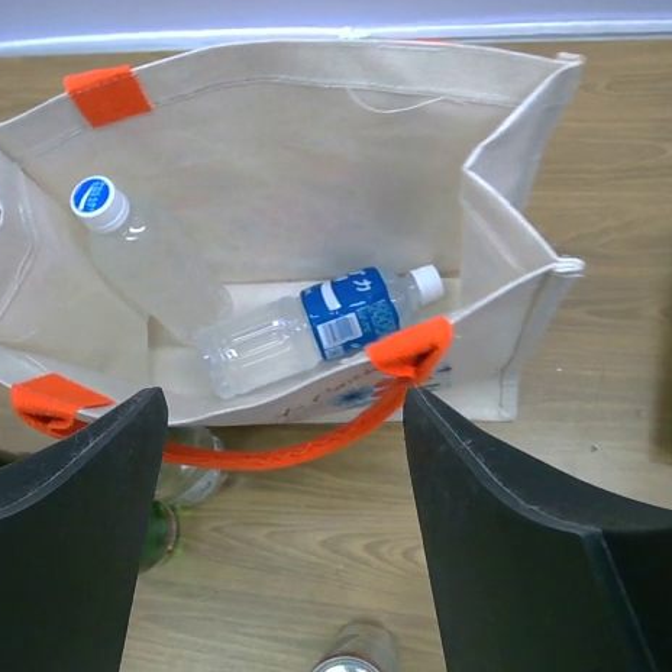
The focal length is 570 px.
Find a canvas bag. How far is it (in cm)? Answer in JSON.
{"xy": [316, 161], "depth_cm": 39.0}
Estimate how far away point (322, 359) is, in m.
0.473
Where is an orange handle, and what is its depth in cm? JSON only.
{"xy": [409, 354], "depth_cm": 24.5}
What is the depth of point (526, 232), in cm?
24.7
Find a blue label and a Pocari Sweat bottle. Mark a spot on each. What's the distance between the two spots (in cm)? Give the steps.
Blue label: at (351, 310), depth ≈ 45.4 cm
Pocari Sweat bottle: at (274, 342), depth ≈ 46.3 cm
Offset in the image plane ≈ 6.7 cm
Depth offset = 46.3 − 45.4 = 0.9 cm
Distance = √(offset in the image plane² + depth offset²) = √(6.7² + 0.9²) = 6.8 cm
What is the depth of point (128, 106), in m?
0.333
